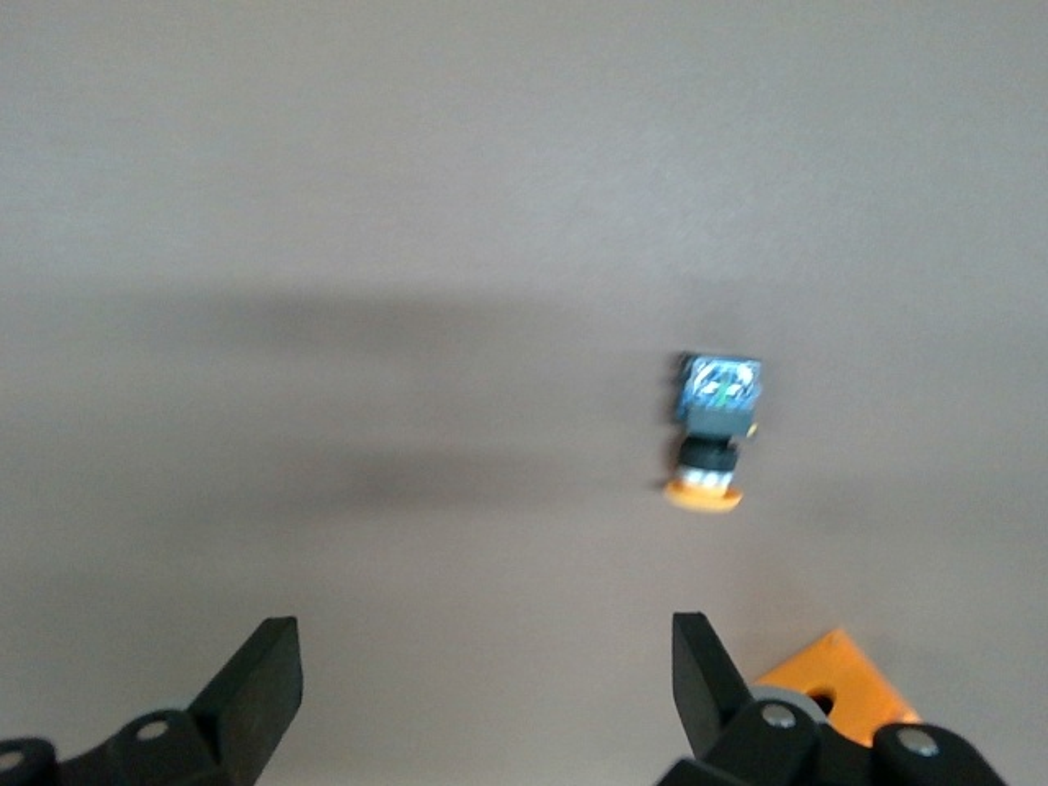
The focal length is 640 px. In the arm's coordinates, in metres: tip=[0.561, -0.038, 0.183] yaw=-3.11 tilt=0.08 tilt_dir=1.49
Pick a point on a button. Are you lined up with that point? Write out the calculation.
Button: pixel (713, 429)
Where the gripper would land: (507, 439)
Gap right in the picture ~ 0.104 m
Gap up in the picture ~ 0.010 m
Picture right, in the arm's axes = (cos(yaw), sin(yaw)) = (cos(-3.11), sin(-3.11)) = (-1.000, -0.032)
Picture up, in the arm's axes = (-sin(yaw), cos(yaw)) = (0.032, -1.000)
Move = gap right * picture right + gap up * picture up = 0.104 * (-1.000, -0.032) + 0.010 * (0.032, -1.000) = (-0.104, -0.013) m
Goal = tip + move = (0.561, -0.038) + (-0.104, -0.013) = (0.457, -0.051) m
Length of the move = sqrt((-0.104)**2 + (-0.013)**2) = 0.105 m
Lined up (within 0.02 m)? 0.105 >= 0.02, so no
